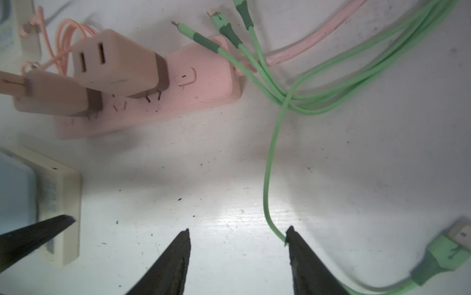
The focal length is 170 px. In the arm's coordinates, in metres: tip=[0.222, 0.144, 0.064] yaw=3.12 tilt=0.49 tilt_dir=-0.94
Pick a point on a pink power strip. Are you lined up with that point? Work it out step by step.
Pink power strip: at (215, 89)
Spot straight below the gripper: (258, 200)
Offset right in the picture: about -0.030 m
Offset up in the picture: about 0.089 m
Picture right, in the arm's axes = (cos(yaw), sin(yaw)) = (cos(3.12), sin(3.12)) = (-1.000, 0.022)
Picture up, in the arm's axes = (-sin(yaw), cos(yaw)) = (-0.022, -1.000)
Move = offset right * picture right + offset up * picture up = -0.030 * (-1.000, 0.022) + 0.089 * (-0.022, -1.000) = (0.028, -0.090) m
Target = tip + move = (0.222, 0.144) + (0.028, -0.090) = (0.250, 0.054) m
Length of the move = sqrt(0.028^2 + (-0.090)^2) = 0.094 m
Lined up (within 0.02 m)? 0.094 >= 0.02, so no
